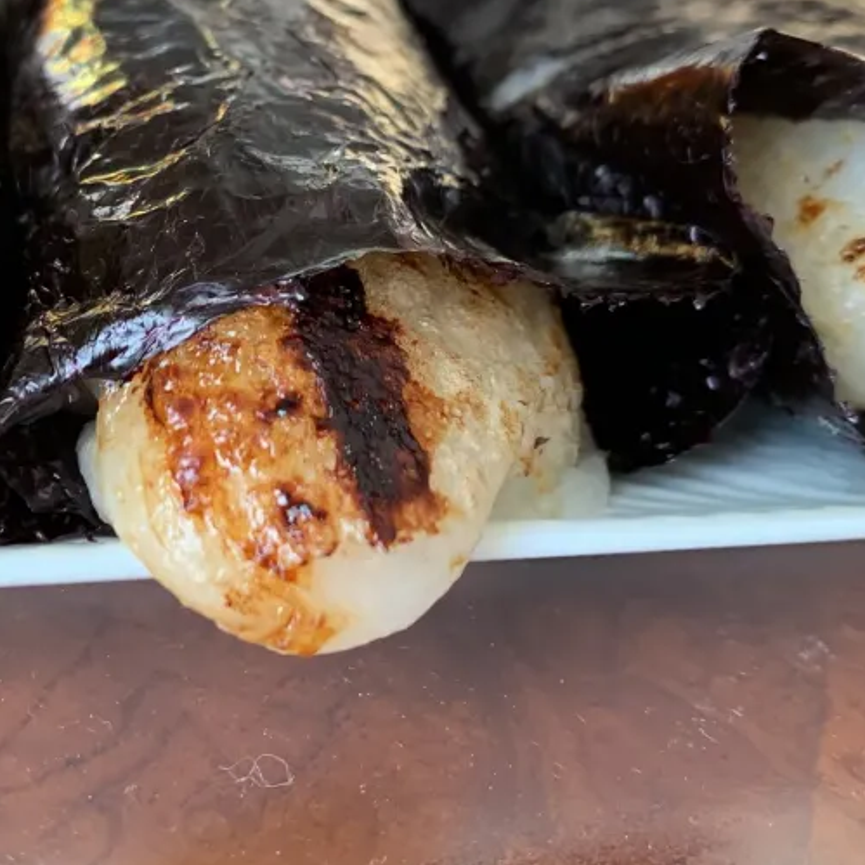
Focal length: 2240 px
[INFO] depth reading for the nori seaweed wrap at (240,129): 17 cm
